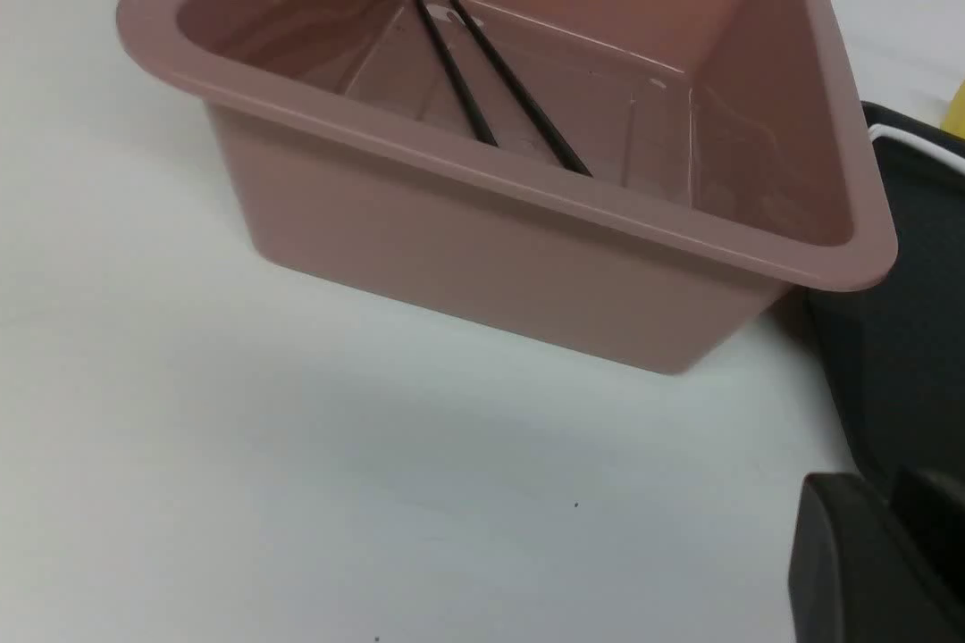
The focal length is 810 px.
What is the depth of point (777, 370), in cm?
32.6
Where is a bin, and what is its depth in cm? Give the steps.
Position in the image: (620, 262)
Edges: (235, 186), (881, 186)
Size in pixels = 881 - 235 = 646 px
Physical size ≈ 20.6 cm
Depth = focal length · physical size / size in pixels = 810 · 20.6 / 646 = 25.8 cm
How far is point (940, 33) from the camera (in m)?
0.610
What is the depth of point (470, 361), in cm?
28.0
